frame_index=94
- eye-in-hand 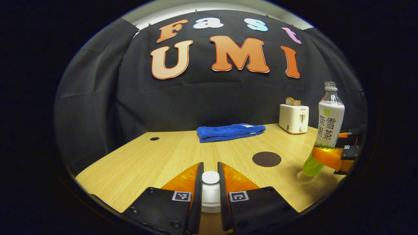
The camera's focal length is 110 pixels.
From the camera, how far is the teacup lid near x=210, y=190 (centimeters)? around 8.3 centimetres
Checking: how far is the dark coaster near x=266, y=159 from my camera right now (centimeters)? around 28.1 centimetres
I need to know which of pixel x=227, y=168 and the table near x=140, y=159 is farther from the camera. the table near x=140, y=159
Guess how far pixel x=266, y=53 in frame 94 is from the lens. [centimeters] around 49.8 centimetres
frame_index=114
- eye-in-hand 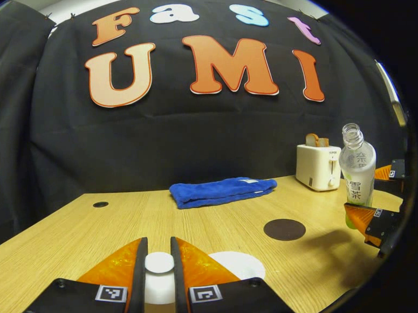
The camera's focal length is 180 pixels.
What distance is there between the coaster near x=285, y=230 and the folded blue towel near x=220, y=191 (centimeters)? around 26.2 centimetres
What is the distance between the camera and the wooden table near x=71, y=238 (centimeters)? around 25.3 centimetres
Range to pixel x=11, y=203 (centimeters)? around 25.7 centimetres
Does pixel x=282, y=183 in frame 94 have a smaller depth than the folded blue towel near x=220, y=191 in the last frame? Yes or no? yes
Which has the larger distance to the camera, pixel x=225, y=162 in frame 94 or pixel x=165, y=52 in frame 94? pixel x=165, y=52 in frame 94
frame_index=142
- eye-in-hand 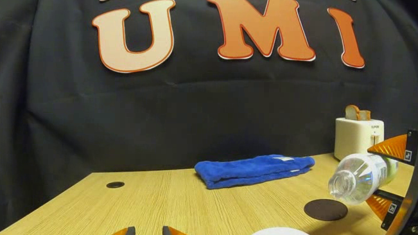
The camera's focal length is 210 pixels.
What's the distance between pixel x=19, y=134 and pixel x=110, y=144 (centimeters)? around 34.7 centimetres
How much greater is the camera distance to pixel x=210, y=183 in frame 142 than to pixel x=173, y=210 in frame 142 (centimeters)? around 12.7 centimetres
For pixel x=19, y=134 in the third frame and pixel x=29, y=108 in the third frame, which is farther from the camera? pixel x=29, y=108 in the third frame
